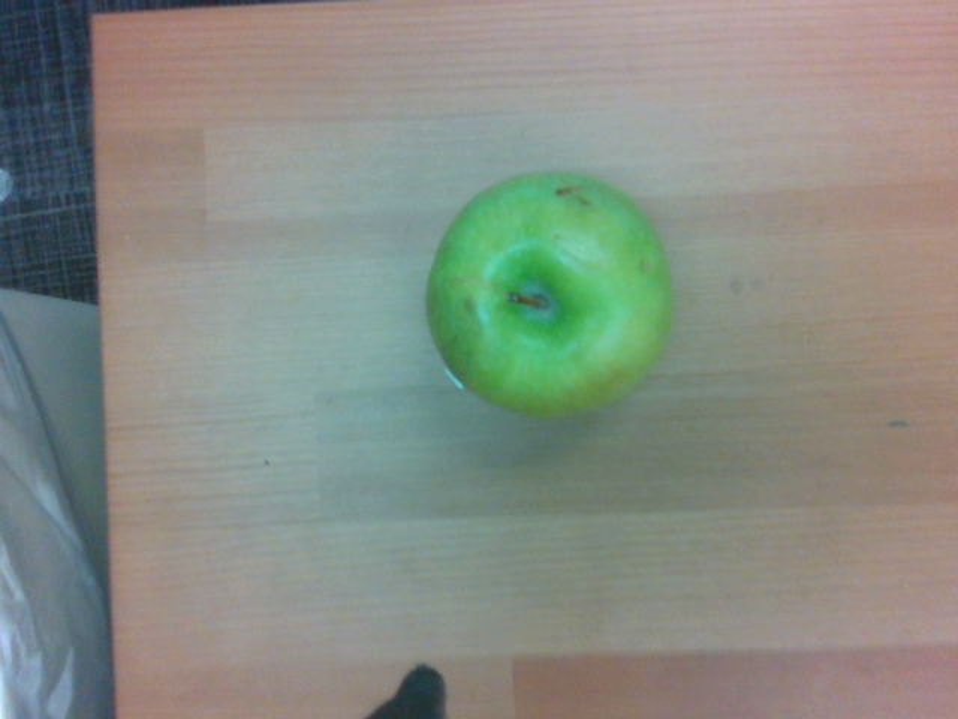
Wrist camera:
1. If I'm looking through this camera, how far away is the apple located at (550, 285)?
Roughly 24.4 cm
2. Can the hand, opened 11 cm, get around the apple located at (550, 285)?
Yes
